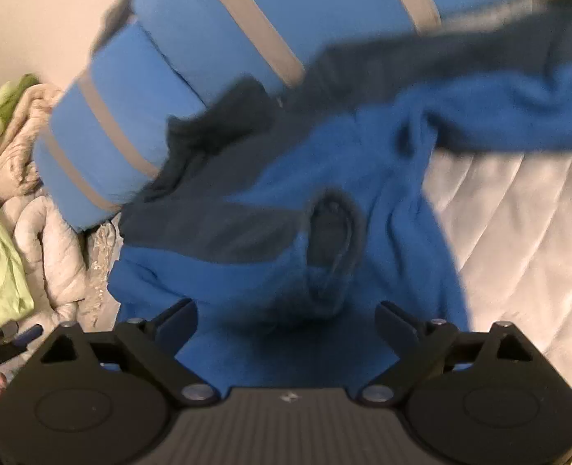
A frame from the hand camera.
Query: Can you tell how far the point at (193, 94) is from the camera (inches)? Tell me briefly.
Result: The point at (193, 94) lies at roughly 18.5 in from the camera.
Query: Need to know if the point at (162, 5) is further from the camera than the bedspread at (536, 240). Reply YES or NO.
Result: YES
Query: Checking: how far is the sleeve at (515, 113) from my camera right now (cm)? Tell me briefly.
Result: Seen from the camera, the sleeve at (515, 113) lies at a depth of 18.5 cm.
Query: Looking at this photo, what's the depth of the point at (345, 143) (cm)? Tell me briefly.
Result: The z-distance from the camera to the point at (345, 143) is 31.0 cm.
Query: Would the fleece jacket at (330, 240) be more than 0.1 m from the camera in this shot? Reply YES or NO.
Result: YES
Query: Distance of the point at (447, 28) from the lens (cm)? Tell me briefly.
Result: The camera is separated from the point at (447, 28) by 29.1 cm.
